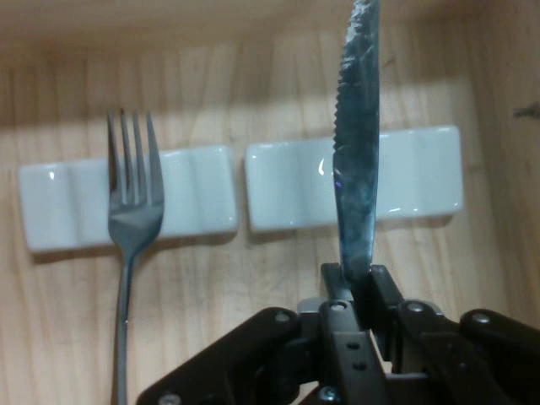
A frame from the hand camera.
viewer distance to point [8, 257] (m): 0.274
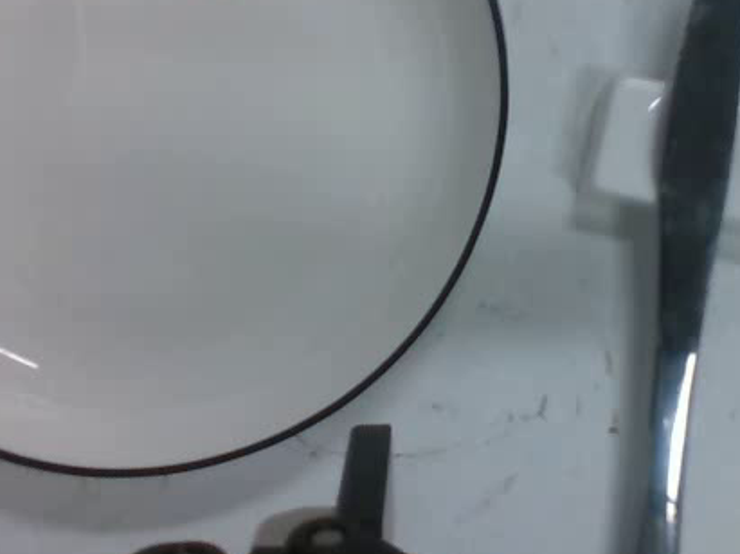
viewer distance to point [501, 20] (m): 0.251
